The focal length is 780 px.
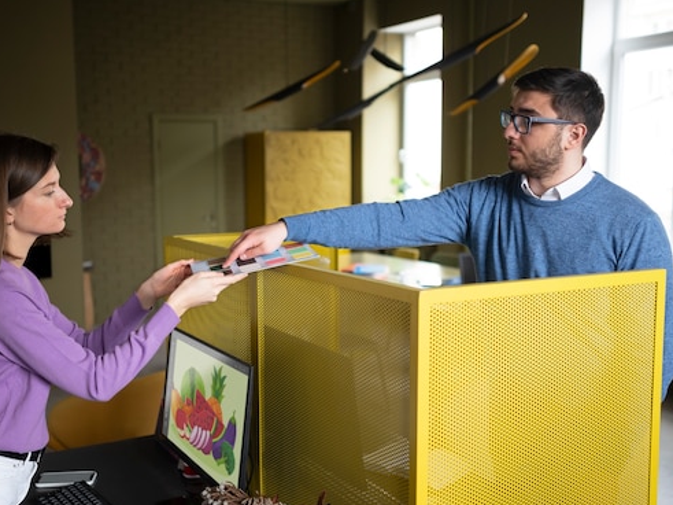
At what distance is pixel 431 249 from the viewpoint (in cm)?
763

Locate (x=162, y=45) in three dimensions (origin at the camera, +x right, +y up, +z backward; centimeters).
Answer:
(-173, 205, -775)

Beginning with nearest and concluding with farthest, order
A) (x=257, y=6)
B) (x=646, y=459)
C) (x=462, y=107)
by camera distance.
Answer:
(x=646, y=459) → (x=462, y=107) → (x=257, y=6)

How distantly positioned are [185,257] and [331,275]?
89 cm

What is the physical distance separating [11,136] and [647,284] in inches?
50.3

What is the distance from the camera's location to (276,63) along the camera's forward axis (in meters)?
8.35

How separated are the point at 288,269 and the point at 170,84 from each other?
663 cm

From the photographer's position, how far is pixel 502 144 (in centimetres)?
658

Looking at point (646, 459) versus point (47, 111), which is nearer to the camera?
point (646, 459)

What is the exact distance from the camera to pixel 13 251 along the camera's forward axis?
5.15 ft

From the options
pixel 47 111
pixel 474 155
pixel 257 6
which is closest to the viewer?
pixel 47 111

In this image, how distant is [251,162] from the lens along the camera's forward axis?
816 centimetres

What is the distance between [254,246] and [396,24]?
657cm

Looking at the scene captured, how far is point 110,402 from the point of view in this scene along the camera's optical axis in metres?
3.03

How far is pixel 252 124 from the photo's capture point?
8348 millimetres

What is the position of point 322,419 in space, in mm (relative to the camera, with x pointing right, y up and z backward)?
(-28, -340, -1596)

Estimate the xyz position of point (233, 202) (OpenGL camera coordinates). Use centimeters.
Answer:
(-110, 54, -834)

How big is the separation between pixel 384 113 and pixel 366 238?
6664mm

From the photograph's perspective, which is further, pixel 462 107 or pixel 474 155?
pixel 474 155

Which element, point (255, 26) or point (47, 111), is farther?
point (255, 26)

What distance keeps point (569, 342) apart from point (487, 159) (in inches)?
215

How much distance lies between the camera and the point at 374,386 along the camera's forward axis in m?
1.41

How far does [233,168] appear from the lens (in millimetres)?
8307
